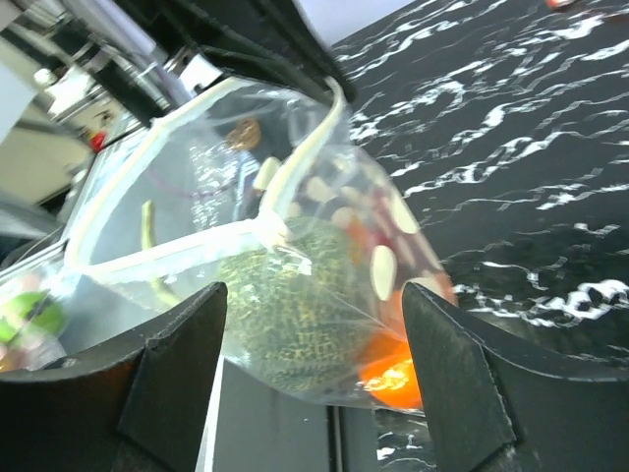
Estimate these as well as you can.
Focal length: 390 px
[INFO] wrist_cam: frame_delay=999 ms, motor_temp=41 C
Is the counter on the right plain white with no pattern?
No, it's black with white veins.

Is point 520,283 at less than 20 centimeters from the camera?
No

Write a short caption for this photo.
Clear bag held open over a dark counter

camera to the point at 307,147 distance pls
16.6 centimeters

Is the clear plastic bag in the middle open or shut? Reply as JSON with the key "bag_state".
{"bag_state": "open"}

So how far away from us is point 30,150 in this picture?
267.3 centimeters

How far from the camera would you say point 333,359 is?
23.1 centimeters

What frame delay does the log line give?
The log line gives a frame delay of 999 ms.

